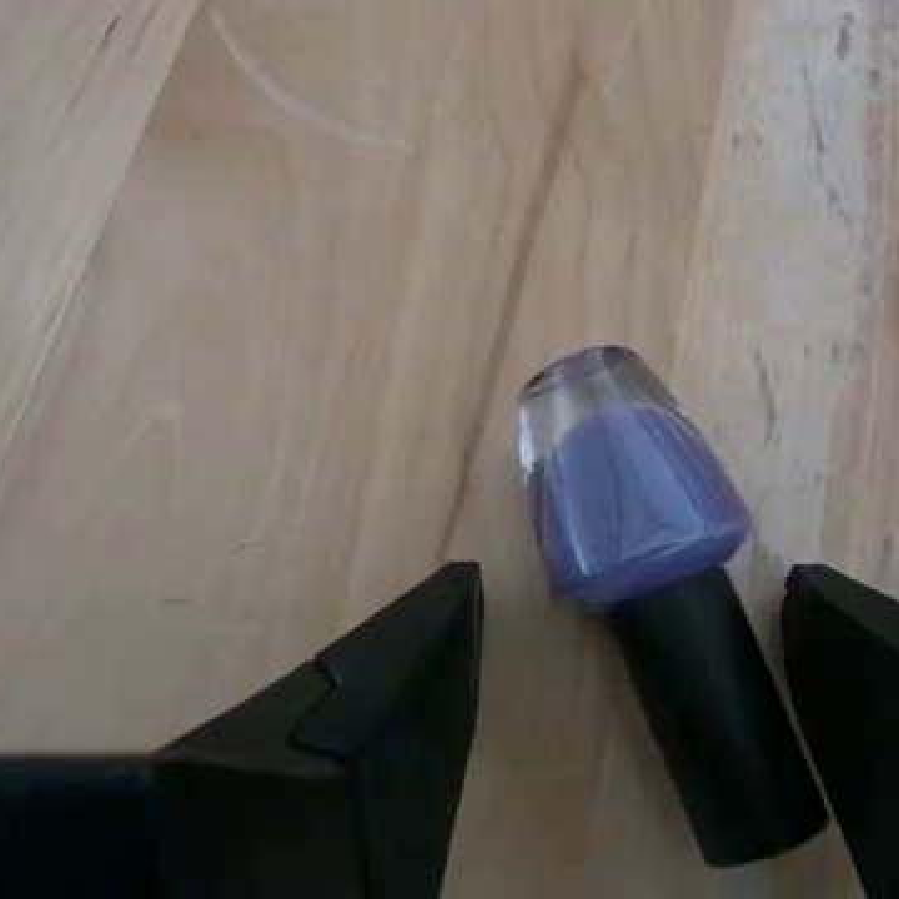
Input: Estimate how far from the lens the black cap located at (717, 727) is. (in inches) Round it. Format: JSON
Output: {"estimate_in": 4}
